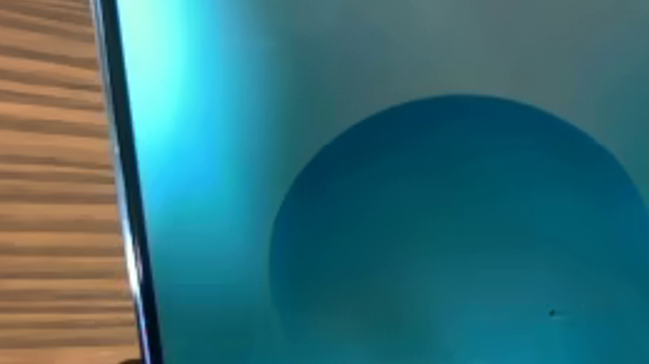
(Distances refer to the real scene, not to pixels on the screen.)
Euclidean the spot at pixel (28, 110)–the spot at pixel (76, 327) - 0.072 m
Euclidean the spot at pixel (88, 125)–the spot at pixel (413, 23) - 0.108 m
Euclidean the spot at pixel (515, 287)–the spot at pixel (228, 292) - 0.029 m
the spot at pixel (228, 292) depth estimate - 0.087 m
closer to camera (the spot at pixel (141, 203) vs the spot at pixel (28, 110)) - the spot at pixel (141, 203)
range delta the spot at pixel (76, 327) minus the spot at pixel (413, 23) - 0.140 m
